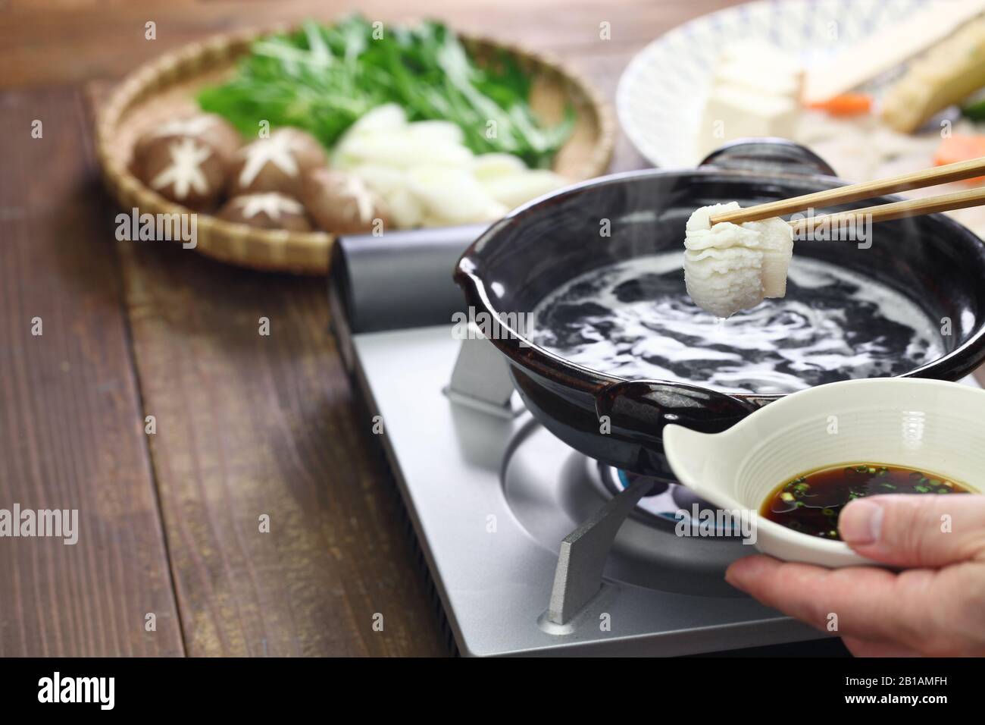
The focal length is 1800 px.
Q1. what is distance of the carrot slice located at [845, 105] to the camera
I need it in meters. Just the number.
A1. 1.128

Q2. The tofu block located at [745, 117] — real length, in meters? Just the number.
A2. 0.059

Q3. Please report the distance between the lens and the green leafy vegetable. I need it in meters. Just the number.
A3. 1.213

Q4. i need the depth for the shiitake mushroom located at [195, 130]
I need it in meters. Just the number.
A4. 1.097

